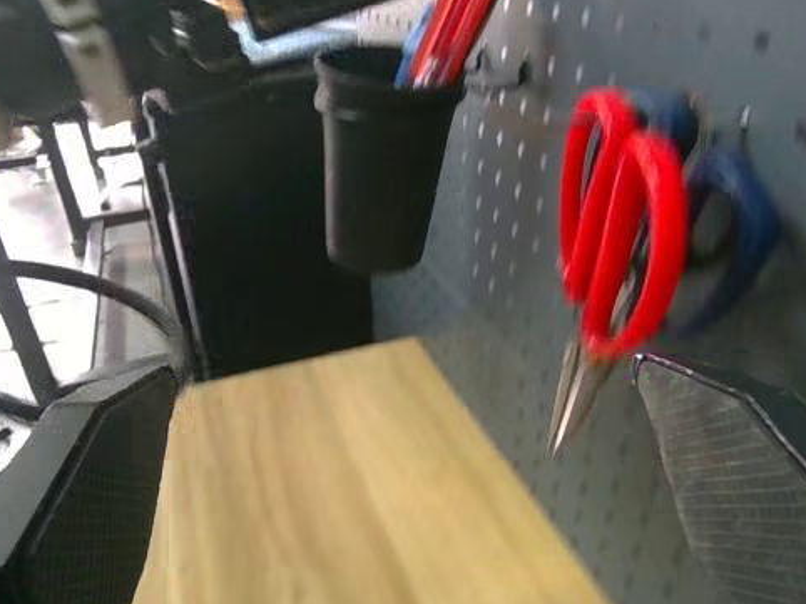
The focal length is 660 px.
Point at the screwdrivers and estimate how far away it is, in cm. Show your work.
Location: (455, 12)
Endpoints: (433, 12), (481, 32)
Apparent size = √((481 - 433)² + (32 - 12)²) = 52 px
Real size ≈ 2.5 cm
Distance from the camera = focal length × real size / apparent size = 660 × 2.5 / 52 = 31.7 cm
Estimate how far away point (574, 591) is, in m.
0.36
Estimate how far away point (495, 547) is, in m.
0.40
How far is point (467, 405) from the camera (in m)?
0.51
